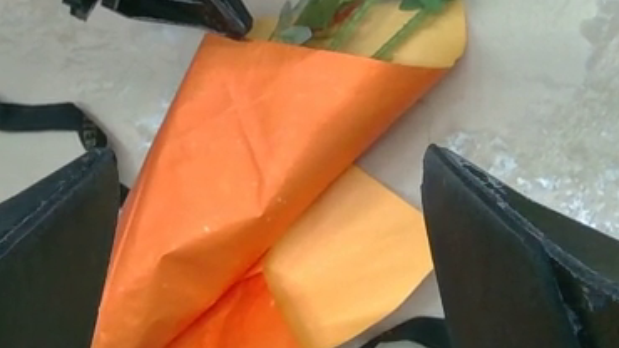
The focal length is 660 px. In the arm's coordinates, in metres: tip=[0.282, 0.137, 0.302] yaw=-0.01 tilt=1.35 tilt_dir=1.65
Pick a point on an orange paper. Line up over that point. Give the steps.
Orange paper: at (263, 250)
Spot straight below the gripper: (445, 310)
Error right in the image ≈ -0.103 m
Error up in the image ≈ 0.037 m
Image right, in the arm's axes = (cos(yaw), sin(yaw)) = (cos(-0.01), sin(-0.01)) = (1.000, -0.010)
Image up, in the arm's axes = (-sin(yaw), cos(yaw)) = (0.010, 1.000)
Move = error right × image right + error up × image up = -0.103 × (1.000, -0.010) + 0.037 × (0.010, 1.000) = (-0.103, 0.038) m
Target = tip + move = (0.282, 0.137) + (-0.103, 0.038) = (0.179, 0.175) m
Length of the move = √((-0.103)² + 0.038²) = 0.110 m
Already lined up (within 0.02 m)? 0.110 ≥ 0.02, so no
